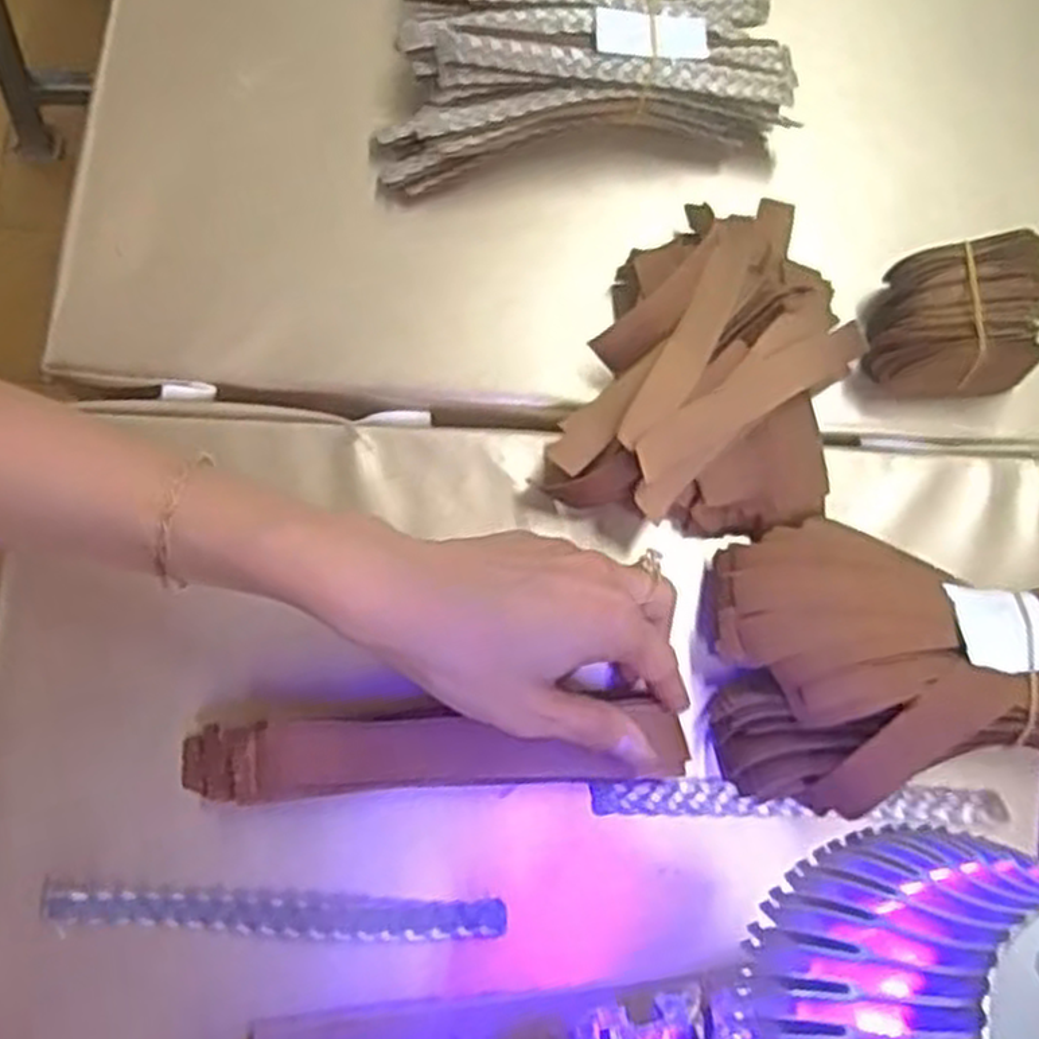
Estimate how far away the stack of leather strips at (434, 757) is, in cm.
39.5
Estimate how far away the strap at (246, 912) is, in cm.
38.7
